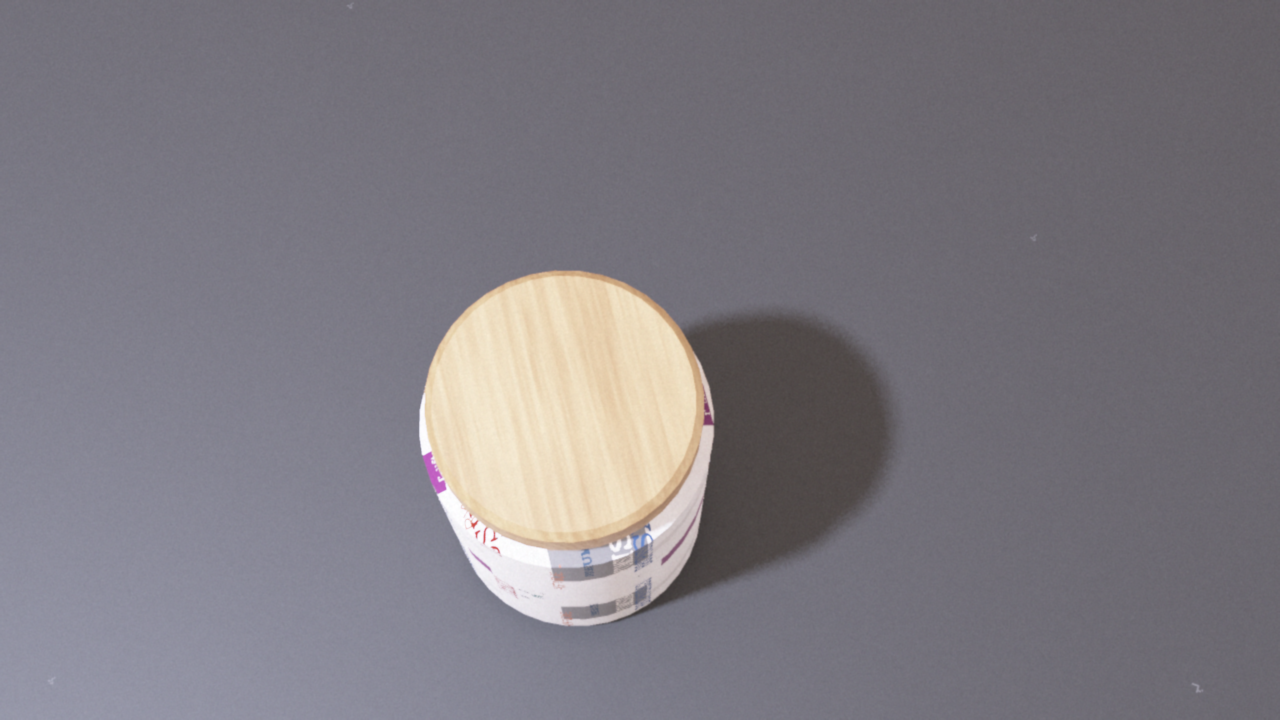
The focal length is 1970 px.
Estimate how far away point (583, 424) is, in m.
0.457
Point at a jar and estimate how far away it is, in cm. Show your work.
Pixel: (569, 444)
Edge pixels: (420, 423), (707, 470)
Span in pixels = sqrt((707 - 420)^2 + (470 - 423)^2) = 291 px
True span ≈ 7.0 cm
Distance = focal length * true span / span in pixels = 1970 * 7.0 / 291 = 47.4 cm
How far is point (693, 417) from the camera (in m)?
0.458
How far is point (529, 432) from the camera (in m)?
0.457
